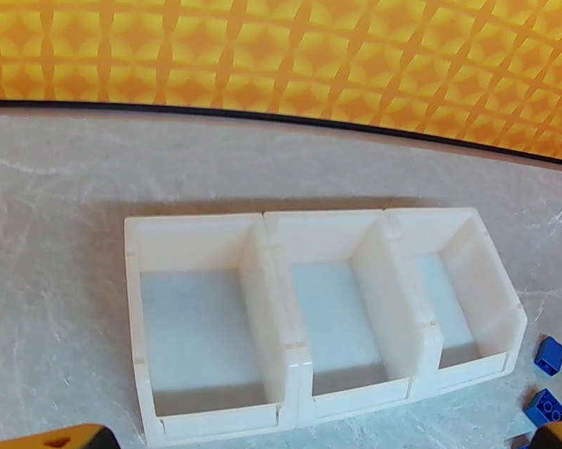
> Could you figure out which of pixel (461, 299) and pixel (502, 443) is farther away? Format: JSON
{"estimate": "pixel (461, 299)"}
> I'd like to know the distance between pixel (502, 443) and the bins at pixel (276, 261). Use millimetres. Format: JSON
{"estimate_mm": 305}
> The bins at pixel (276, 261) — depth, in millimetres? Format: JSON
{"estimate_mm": 392}
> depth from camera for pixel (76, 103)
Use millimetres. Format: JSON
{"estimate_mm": 567}
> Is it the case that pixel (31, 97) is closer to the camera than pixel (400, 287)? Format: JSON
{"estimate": false}
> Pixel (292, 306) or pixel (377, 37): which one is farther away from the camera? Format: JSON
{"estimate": "pixel (377, 37)"}
